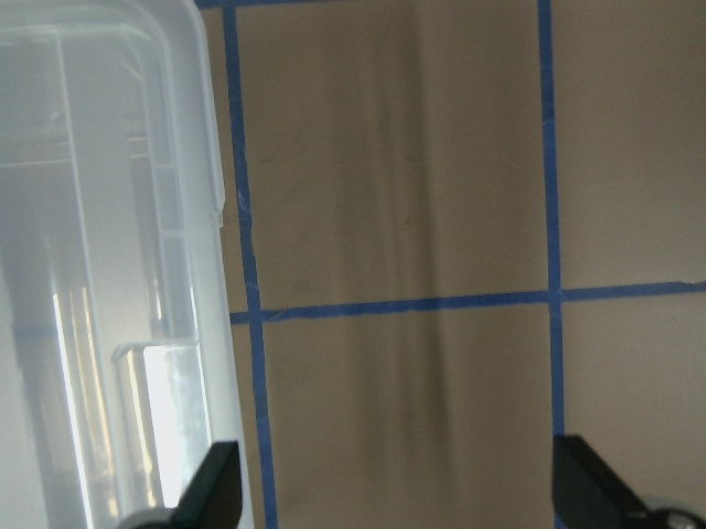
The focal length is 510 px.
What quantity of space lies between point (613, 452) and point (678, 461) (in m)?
0.06

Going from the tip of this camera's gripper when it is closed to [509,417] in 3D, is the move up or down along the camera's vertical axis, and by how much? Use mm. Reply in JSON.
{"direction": "down", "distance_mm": 65}

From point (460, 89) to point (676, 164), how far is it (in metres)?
0.18

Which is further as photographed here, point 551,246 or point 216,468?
point 551,246

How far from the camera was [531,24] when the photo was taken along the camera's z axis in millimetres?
386

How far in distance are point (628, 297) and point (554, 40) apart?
8.17 inches

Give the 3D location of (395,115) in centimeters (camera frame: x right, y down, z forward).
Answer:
(3.0, -11.4, 38.9)

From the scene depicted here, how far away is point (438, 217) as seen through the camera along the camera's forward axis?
397mm

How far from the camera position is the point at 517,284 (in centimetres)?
40.3

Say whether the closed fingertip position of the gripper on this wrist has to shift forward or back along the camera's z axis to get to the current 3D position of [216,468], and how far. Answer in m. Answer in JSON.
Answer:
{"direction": "back", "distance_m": 0.032}

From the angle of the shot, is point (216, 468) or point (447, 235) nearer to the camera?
point (216, 468)

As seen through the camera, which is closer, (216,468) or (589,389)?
(216,468)

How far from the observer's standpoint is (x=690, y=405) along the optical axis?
16.38 inches

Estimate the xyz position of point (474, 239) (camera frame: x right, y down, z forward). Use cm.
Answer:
(9.3, -1.9, 40.0)

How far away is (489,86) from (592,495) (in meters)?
0.33

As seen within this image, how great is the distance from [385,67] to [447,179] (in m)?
0.10

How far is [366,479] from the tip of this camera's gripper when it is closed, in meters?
0.28

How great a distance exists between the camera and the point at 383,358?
0.41 m

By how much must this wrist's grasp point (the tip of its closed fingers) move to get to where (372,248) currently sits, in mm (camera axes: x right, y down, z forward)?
(1, -70, 238)

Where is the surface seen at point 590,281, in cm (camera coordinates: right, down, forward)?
(18.6, 1.3, 40.5)

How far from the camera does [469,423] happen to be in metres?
0.41

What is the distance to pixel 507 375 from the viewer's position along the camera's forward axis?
41.0cm

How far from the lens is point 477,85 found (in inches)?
15.32

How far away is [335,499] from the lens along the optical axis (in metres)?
0.42

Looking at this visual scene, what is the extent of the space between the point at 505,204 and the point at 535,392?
0.15m
